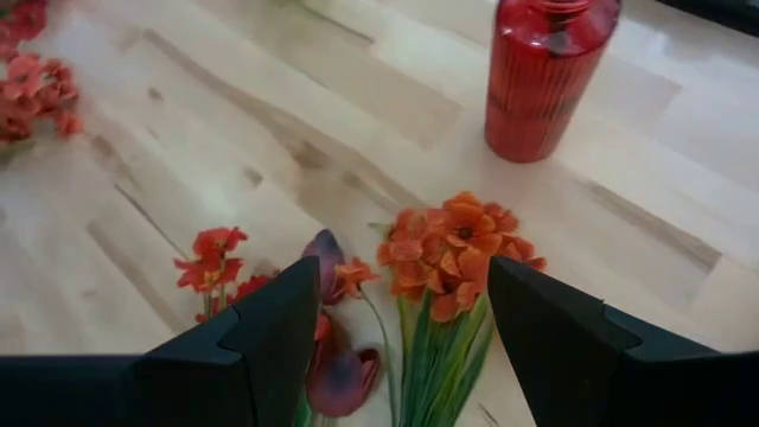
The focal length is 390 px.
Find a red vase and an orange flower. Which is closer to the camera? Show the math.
Red vase: at (552, 34), depth ≈ 15.9 cm
Orange flower: at (472, 233), depth ≈ 20.4 cm
Depths: 15.9 < 20.4
Closer: red vase
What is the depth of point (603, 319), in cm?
6.9
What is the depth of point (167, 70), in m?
0.36
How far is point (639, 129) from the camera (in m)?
0.25
